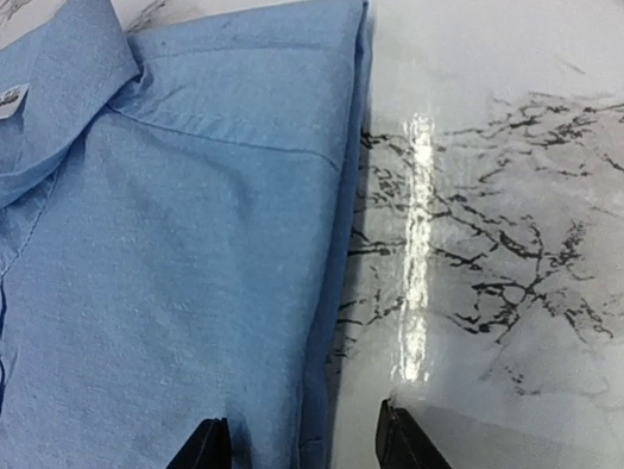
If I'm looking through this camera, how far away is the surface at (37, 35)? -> I'd say 0.133 meters.
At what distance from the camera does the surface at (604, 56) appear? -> It's roughly 0.085 meters from the lens.
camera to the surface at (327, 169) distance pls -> Estimated at 0.094 meters.
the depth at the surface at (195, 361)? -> Its depth is about 0.098 meters.
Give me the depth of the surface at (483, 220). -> Around 0.095 meters.
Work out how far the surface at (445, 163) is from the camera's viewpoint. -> Approximately 0.099 meters.
